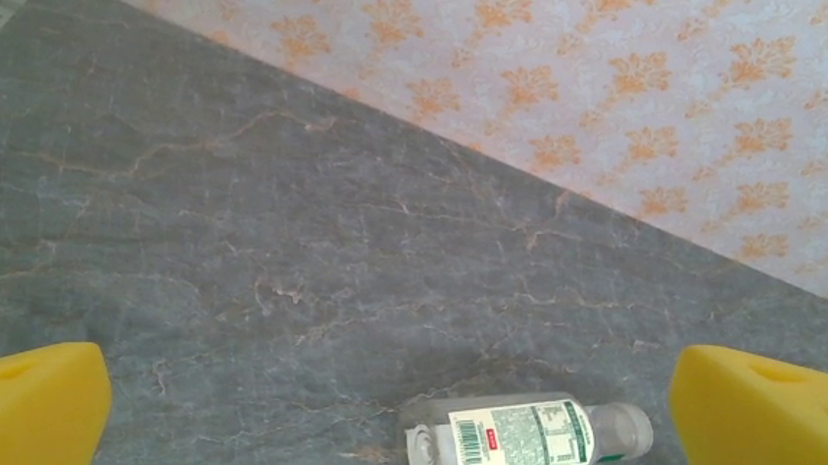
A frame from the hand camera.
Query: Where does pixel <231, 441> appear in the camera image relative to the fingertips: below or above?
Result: below
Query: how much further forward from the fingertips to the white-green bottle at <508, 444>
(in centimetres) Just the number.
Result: 18.2
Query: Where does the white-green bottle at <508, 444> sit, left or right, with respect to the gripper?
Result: right
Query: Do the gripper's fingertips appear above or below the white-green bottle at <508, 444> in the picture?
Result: above
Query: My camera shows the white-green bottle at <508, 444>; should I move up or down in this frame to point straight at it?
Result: down
